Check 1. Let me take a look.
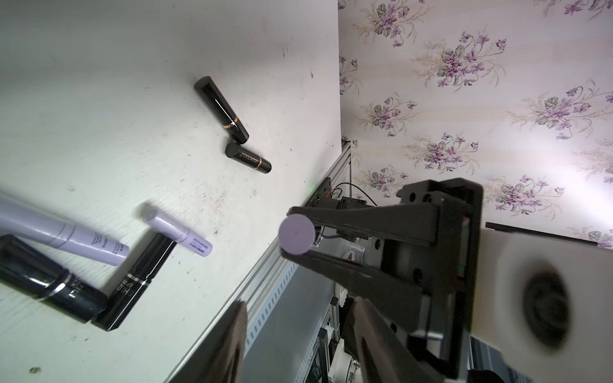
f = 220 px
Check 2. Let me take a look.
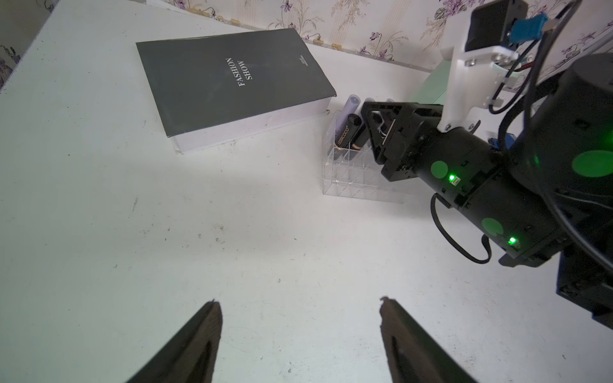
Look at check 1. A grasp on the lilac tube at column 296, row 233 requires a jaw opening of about 17 mm.
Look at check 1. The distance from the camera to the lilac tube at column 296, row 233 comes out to 97 mm.
